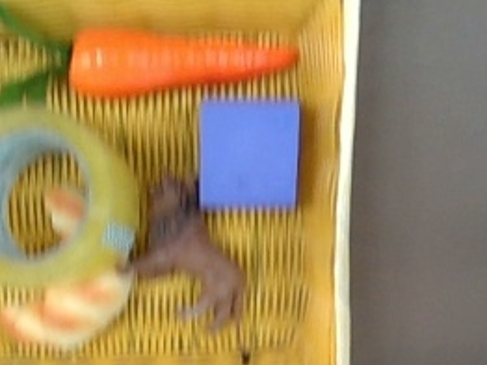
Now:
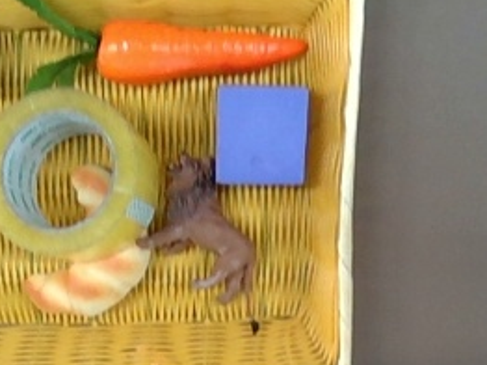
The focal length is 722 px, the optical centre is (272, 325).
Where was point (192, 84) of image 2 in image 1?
[174, 97]
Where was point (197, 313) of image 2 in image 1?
[184, 344]
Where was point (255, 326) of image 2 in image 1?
[246, 358]
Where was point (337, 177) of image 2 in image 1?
[332, 197]
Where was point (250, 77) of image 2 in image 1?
[236, 90]
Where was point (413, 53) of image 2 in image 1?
[414, 61]
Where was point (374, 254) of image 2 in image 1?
[373, 277]
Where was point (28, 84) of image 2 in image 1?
out of view
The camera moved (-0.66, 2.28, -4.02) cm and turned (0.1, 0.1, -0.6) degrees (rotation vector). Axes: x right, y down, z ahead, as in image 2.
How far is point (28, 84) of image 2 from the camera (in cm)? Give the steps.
Same point in image 1: out of view, so can't triangulate
Depth by eye: about 49.0 cm
